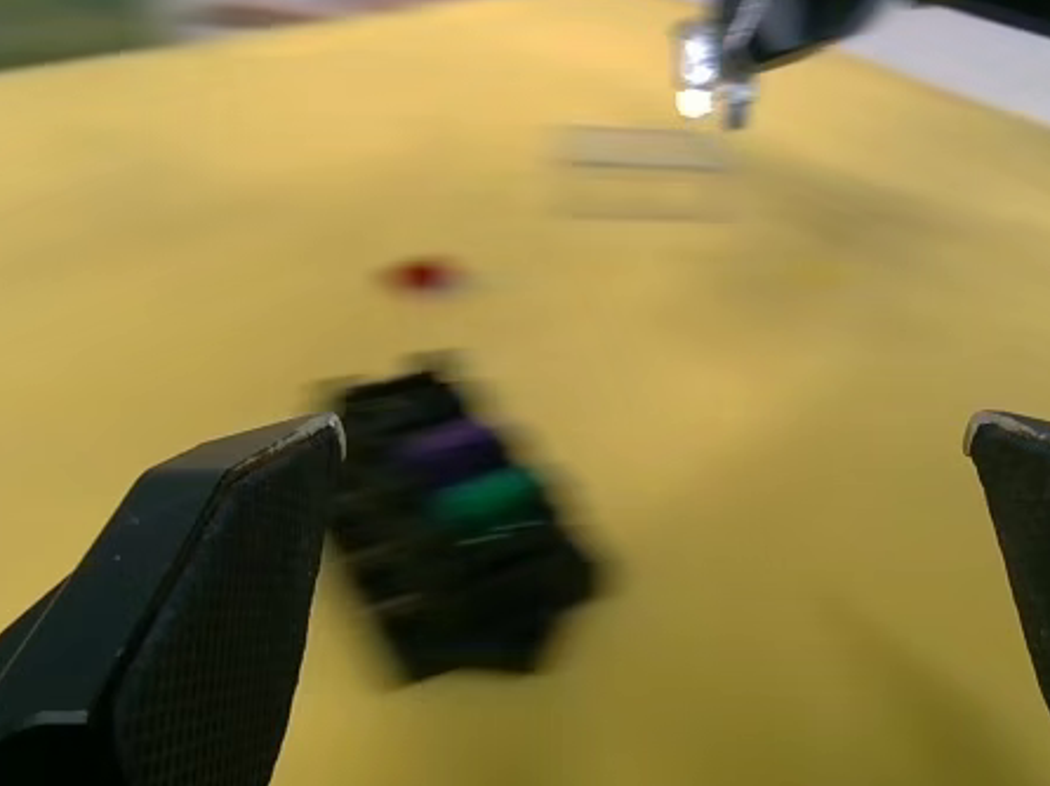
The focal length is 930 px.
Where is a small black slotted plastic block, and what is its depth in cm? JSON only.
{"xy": [448, 542], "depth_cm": 18.6}
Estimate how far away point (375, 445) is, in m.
0.20
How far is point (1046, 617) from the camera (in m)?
0.09
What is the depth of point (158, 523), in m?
0.07
